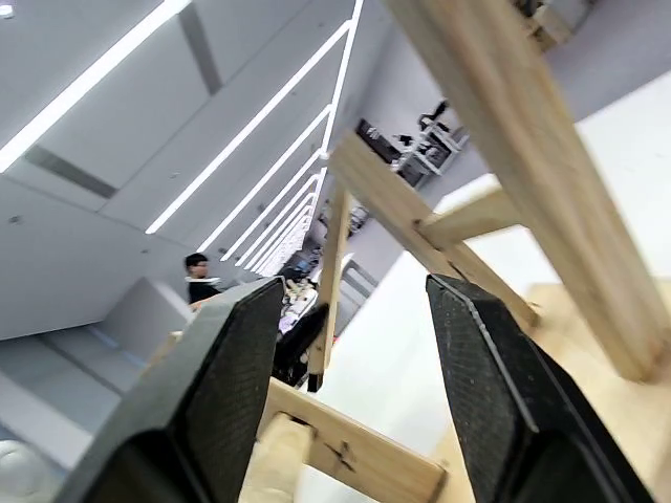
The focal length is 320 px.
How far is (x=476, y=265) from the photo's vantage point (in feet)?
0.794

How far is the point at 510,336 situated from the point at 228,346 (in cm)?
5.7

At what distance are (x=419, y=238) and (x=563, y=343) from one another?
0.121m

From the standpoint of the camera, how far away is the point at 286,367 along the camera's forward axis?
31.1 centimetres

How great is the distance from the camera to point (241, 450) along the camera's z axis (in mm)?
72

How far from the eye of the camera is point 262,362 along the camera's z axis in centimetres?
8.4

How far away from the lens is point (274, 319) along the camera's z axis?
3.70 inches

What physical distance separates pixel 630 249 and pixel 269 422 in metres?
0.221

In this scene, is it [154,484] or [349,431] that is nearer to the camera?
[154,484]

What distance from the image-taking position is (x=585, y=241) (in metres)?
0.133

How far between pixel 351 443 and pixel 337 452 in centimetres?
1.2

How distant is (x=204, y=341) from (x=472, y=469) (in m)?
0.065

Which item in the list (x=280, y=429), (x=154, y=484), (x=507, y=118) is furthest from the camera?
(x=280, y=429)

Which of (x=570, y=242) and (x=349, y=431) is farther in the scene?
(x=349, y=431)

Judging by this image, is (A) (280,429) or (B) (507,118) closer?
(B) (507,118)

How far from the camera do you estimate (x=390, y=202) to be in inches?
9.48

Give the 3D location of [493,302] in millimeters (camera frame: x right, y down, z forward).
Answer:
(34, 8, 74)

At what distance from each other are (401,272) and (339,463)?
20.39 inches

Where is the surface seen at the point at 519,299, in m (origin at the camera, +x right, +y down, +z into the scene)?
(0.136, 0.025, 0.253)

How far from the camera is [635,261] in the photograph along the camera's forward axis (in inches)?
5.77

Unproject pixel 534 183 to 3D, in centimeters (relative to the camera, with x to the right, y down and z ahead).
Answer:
(7.1, -3.2, 12.2)

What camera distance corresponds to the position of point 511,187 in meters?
0.127

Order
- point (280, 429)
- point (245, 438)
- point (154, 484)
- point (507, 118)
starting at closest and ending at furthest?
point (154, 484) → point (245, 438) → point (507, 118) → point (280, 429)
